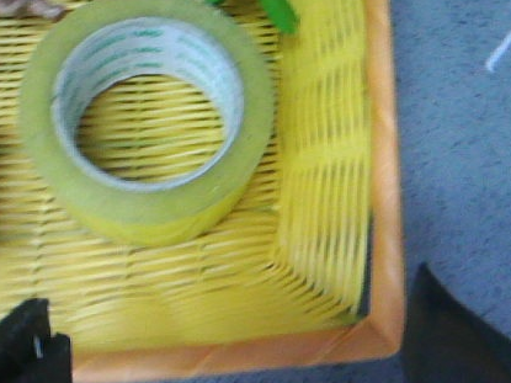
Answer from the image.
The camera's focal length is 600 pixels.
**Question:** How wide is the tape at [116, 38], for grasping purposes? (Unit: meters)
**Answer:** Looks like 0.111 meters.

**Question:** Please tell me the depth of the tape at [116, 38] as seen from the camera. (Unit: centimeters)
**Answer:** About 28.4 centimeters.

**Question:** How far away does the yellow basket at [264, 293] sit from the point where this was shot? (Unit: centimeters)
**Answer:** Close to 27.2 centimeters.

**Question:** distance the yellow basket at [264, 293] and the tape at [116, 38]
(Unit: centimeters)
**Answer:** Best guess: 13.6 centimeters.

